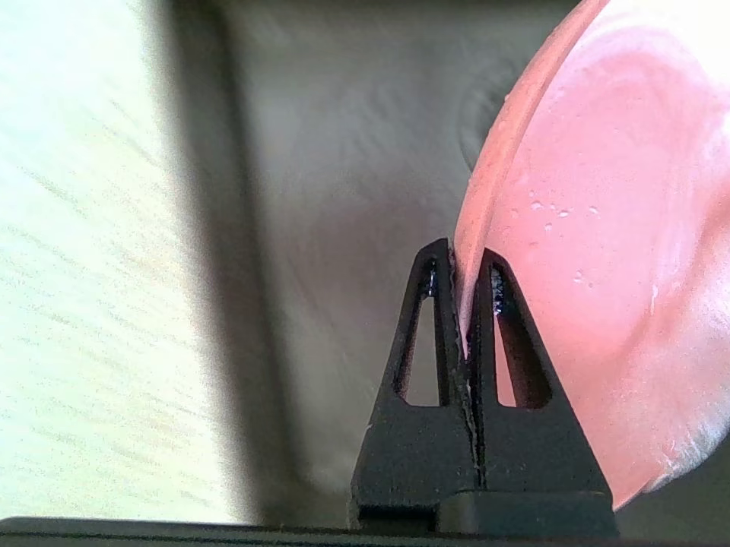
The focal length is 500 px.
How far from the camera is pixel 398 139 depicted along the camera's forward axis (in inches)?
16.82

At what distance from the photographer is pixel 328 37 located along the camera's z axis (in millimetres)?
411

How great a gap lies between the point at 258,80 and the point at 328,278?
0.557 ft

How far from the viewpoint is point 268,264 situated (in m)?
0.41

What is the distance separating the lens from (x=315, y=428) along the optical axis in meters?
0.41

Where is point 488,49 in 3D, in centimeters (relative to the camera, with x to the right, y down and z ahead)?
(11.0, -19.8, 43.0)

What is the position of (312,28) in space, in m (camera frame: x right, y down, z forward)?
(-0.041, -0.199, 0.408)

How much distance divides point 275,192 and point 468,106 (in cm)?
18.3

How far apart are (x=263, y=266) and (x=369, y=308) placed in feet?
0.31

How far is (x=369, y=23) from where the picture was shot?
0.41m

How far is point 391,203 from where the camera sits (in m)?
0.43

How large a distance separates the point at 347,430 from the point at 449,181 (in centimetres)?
23.2

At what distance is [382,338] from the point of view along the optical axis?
42.5 centimetres

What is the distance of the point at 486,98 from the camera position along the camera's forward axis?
0.43 m

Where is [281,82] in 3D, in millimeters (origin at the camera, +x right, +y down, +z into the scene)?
(-66, -155, 410)

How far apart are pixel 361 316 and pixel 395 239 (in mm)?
73

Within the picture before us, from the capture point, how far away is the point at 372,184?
427 millimetres

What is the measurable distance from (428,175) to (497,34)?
0.14 metres
